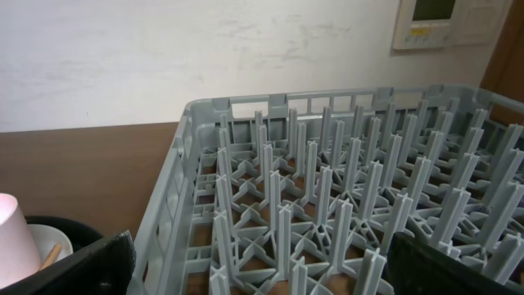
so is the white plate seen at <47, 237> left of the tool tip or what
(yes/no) yes
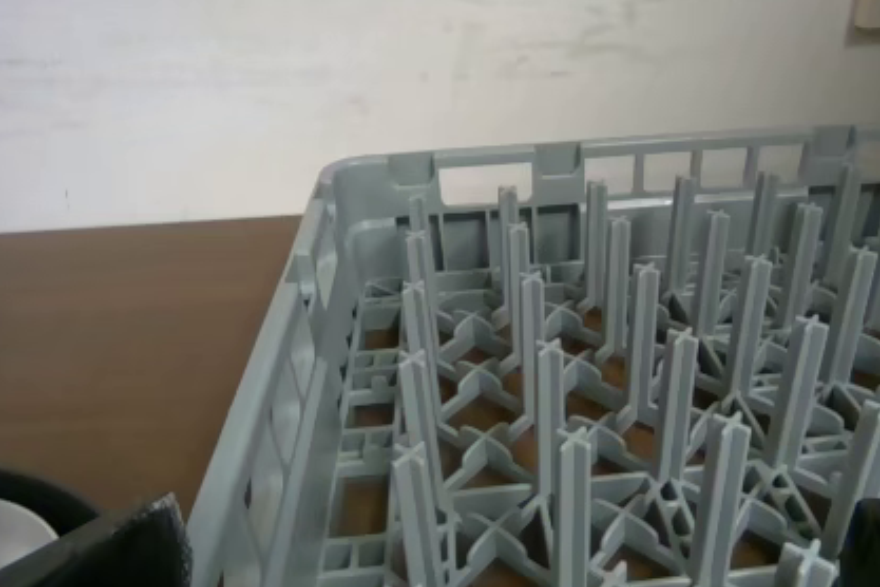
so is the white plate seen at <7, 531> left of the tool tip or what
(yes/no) yes
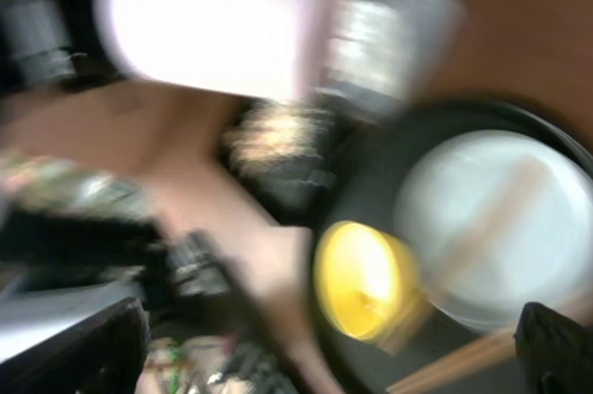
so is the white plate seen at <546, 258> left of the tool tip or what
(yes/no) no
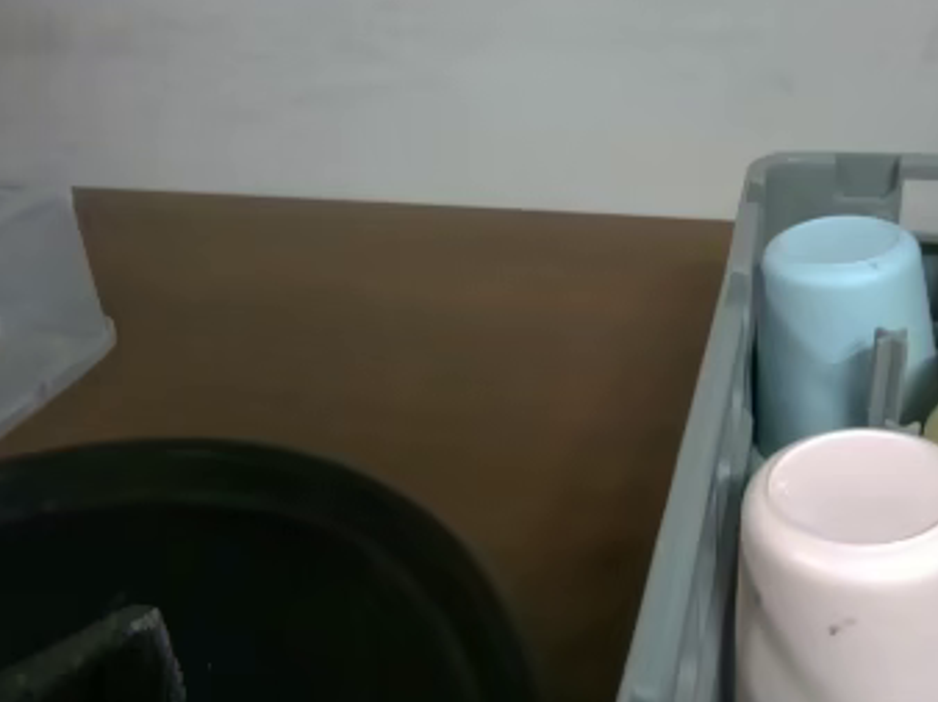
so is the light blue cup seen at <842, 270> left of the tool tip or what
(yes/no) no
